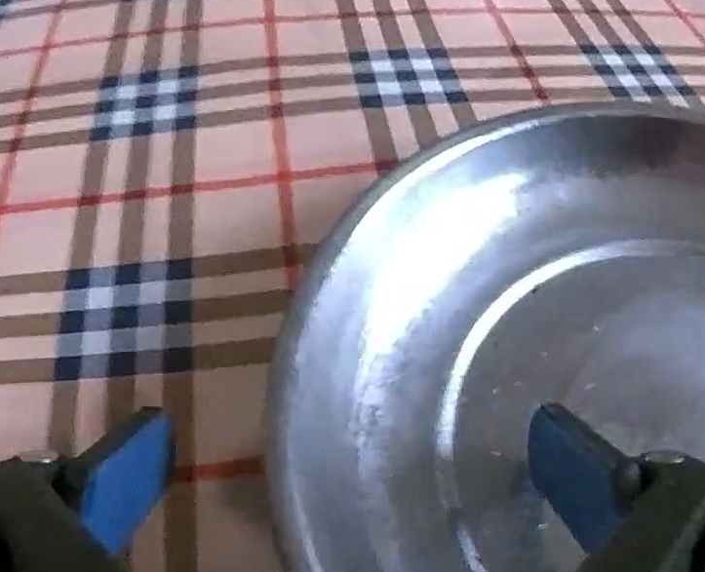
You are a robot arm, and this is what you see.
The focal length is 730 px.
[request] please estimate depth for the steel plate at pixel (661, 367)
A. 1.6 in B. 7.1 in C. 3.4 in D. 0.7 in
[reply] B. 7.1 in
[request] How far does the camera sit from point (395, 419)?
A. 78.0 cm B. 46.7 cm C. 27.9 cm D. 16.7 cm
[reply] D. 16.7 cm
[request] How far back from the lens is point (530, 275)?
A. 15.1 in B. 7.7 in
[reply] B. 7.7 in
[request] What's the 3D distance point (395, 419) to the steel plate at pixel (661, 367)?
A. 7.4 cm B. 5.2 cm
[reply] A. 7.4 cm
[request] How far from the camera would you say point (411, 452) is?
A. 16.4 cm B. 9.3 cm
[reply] A. 16.4 cm
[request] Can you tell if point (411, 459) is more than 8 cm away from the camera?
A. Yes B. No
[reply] A. Yes
